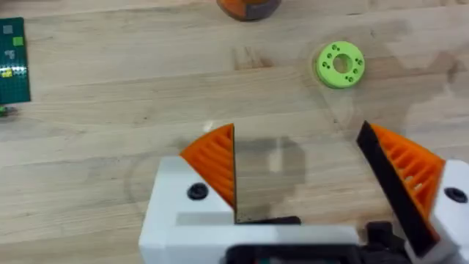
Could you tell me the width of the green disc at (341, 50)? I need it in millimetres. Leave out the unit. 94
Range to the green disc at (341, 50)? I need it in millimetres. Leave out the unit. 508
